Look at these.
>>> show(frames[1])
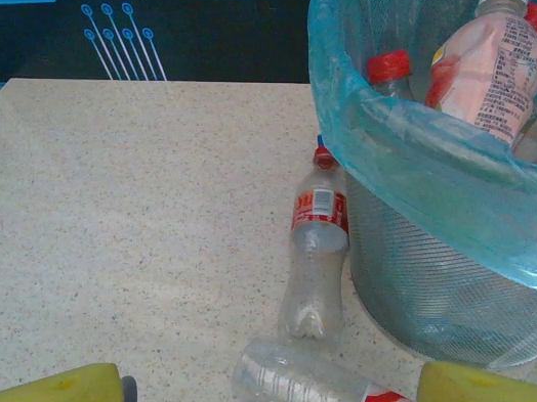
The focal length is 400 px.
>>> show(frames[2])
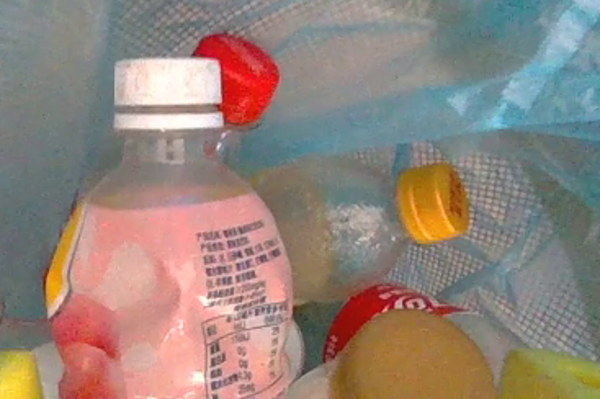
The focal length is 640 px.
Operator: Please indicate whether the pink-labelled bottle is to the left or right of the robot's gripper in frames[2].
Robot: left
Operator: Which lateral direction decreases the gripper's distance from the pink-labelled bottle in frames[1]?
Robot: right
